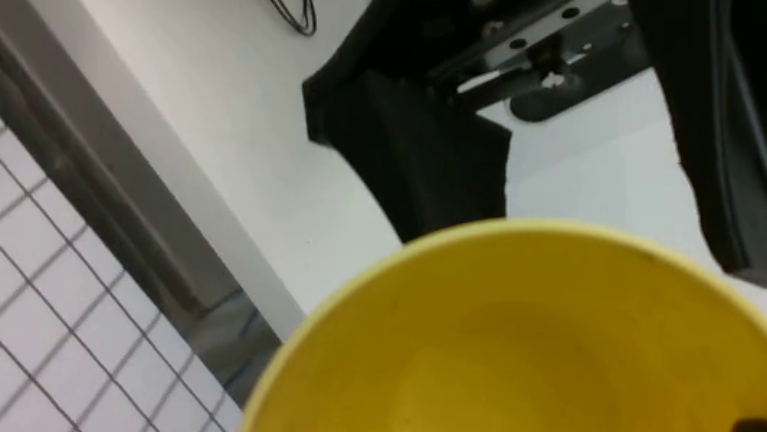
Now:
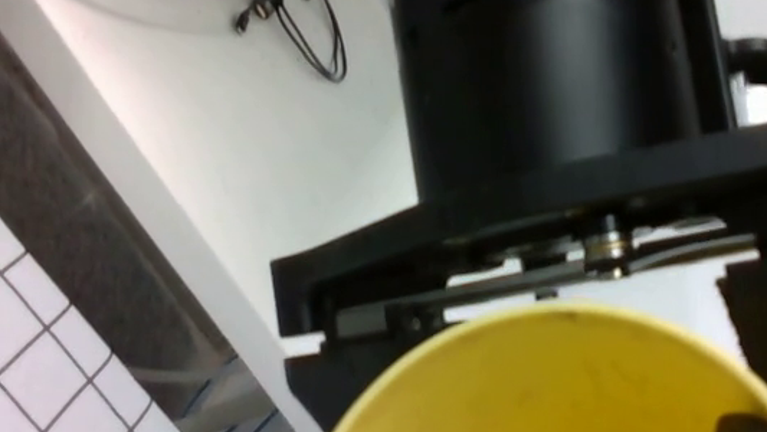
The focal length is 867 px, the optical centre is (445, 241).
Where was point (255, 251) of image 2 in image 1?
[244, 181]
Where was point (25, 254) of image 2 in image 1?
[46, 180]
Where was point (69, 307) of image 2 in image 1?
[87, 229]
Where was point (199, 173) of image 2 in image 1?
[193, 111]
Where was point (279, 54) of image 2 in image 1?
[255, 8]
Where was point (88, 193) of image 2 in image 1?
[57, 158]
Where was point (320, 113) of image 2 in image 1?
[293, 63]
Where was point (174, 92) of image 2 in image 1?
[168, 39]
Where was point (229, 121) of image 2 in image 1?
[215, 67]
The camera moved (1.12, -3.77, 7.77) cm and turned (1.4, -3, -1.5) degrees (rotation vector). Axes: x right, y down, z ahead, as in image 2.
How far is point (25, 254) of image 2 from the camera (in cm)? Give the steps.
Match in image 1: (46, 180)
Lens distortion: small
Without the rotation = (46, 180) rotated by (-1.4, 3, 1.5) degrees = (102, 193)
Parallax in x = 102 − 25 = 77 px
Pixels from centre = 102 − 445 = -343 px
Depth = (focal length × move right − pixels from centre × move ahead) / parallax = (867 × 1.12 − (-343) × 7.77) / 77 = (971.04 − (-2665.11)) / 77 = 3636.15 / 77 = 47.2 cm
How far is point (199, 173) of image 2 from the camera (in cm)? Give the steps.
Match in image 1: (193, 111)
Lens distortion: small
Without the rotation = (193, 111) rotated by (-1.4, 3, 1.5) degrees = (245, 128)
Parallax in x = 245 − 199 = 46 px
Pixels from centre = 245 − 445 = -200 px
Depth = (focal length × move right − pixels from centre × move ahead) / parallax = (867 × 1.12 − (-200) × 7.77) / 46 = (971.04 − (-1554)) / 46 = 2525.04 / 46 = 54.9 cm
